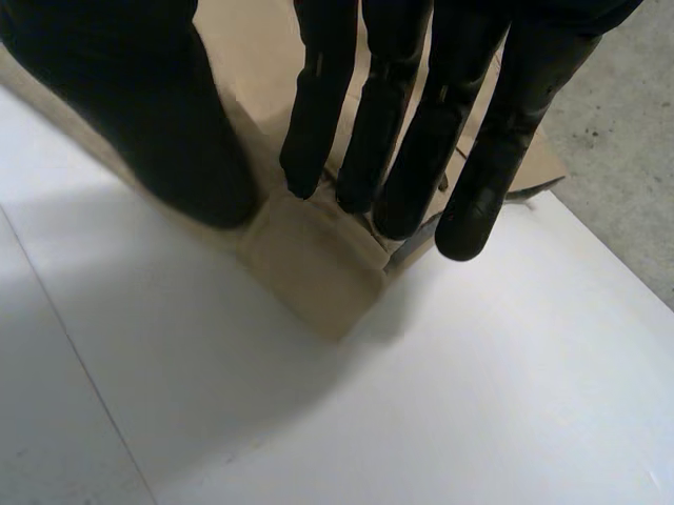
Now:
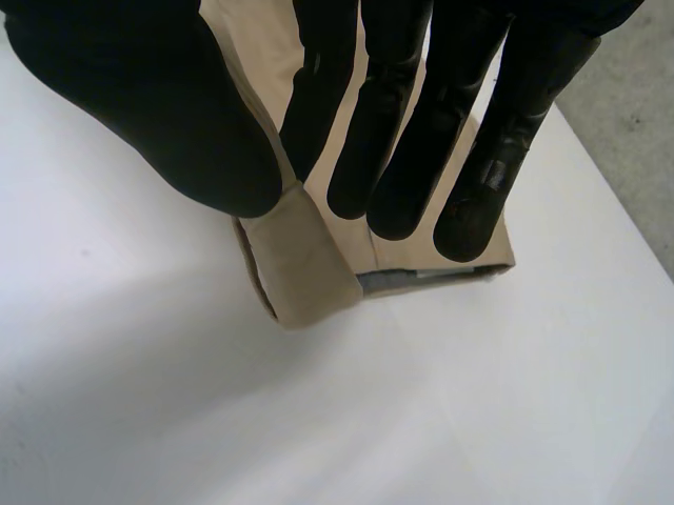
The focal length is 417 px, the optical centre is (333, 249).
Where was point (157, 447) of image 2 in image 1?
out of view
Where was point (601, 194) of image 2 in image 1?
[578, 229]
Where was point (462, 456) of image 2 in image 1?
out of view
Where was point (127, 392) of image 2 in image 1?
out of view
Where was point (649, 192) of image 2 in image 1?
[632, 220]
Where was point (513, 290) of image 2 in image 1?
[566, 411]
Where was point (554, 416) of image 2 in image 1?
out of view
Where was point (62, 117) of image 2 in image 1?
out of view
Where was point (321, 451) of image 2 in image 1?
out of view
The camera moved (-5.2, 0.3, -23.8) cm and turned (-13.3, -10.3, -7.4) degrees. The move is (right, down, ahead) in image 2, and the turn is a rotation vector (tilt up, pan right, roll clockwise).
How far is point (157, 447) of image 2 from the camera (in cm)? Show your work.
In image 1: out of view, so can't triangulate
Depth by eye ≈ 21.5 cm
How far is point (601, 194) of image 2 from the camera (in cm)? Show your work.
In image 1: (578, 229)
Lens distortion: small
Corrected for the turn = (578, 229) rotated by (13.3, 10.3, 7.4) degrees = (710, 163)
Shift in x = 710 − 601 = 109 px
Pixels from centre = 710 − 333 = 377 px
Depth = (focal length × move right − pixels from centre × move ahead) / shift = (417 × (-5.2) − 377 × (-23.8)) / 109 = (-2168.4 − (-8972.6)) / 109 = 6804.2 / 109 = 62.4 cm
